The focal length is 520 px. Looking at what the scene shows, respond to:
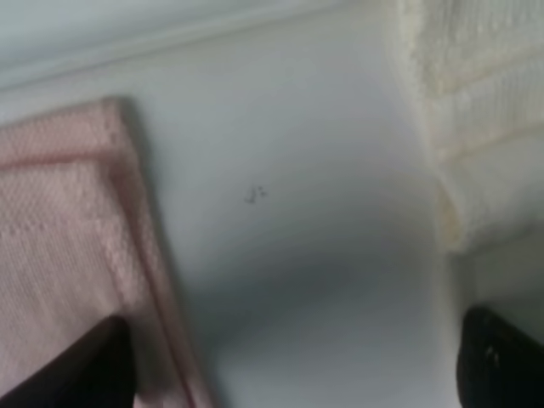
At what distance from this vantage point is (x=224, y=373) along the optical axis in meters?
0.126

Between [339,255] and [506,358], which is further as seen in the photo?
[339,255]

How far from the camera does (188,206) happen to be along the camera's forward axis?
114 millimetres

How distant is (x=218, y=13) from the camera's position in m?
0.103

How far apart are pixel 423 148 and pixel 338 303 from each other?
0.134 ft

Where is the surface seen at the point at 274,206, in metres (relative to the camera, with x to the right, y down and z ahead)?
(0.001, 0.001, 0.116)

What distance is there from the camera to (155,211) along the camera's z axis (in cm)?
11.4

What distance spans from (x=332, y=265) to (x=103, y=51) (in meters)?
0.068

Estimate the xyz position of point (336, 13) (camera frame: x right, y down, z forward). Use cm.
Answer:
(1.3, -3.8, 10.5)

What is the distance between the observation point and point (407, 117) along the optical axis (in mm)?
112

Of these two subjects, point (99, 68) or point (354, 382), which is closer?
point (99, 68)

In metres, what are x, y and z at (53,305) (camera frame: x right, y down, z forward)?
(-0.048, 0.023, 0.116)

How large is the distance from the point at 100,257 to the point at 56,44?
0.045 m

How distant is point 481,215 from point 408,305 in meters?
0.027

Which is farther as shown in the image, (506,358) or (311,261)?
(311,261)

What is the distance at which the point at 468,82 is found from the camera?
0.364 feet

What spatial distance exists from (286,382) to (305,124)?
0.210ft

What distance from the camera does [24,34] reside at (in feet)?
0.334

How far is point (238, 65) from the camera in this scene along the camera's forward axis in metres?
0.106

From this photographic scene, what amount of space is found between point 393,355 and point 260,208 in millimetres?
51

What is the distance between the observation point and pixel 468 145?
4.52 inches
